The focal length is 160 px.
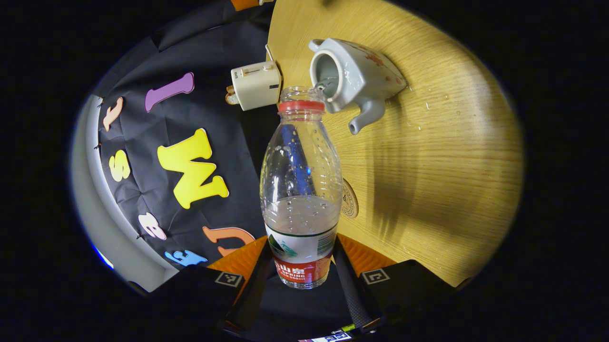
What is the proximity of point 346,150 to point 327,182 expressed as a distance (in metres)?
0.165

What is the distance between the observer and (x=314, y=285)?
11.8cm

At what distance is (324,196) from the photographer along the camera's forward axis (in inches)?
3.68

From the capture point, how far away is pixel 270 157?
9.5 cm

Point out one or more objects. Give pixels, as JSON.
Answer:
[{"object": "coaster", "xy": [349, 205]}, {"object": "table", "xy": [452, 157]}, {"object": "teapot", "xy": [349, 78]}, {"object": "water bottle", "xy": [301, 187]}]

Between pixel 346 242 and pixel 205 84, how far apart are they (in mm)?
820

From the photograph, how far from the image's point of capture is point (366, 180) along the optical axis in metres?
0.211

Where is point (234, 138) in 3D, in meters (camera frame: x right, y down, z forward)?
(-0.273, -0.161, 0.543)

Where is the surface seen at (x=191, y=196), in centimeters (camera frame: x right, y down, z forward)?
(-50.3, 11.3, 53.7)

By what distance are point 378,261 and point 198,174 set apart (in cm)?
67.3

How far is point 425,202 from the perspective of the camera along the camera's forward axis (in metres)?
0.118

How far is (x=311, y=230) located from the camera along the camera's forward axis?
9.4 centimetres

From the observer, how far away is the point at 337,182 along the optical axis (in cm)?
9.8

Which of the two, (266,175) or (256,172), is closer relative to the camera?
(266,175)

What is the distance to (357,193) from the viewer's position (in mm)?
243

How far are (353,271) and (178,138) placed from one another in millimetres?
754

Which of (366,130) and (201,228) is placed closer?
(366,130)

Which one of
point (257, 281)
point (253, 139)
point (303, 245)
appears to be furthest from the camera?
point (253, 139)
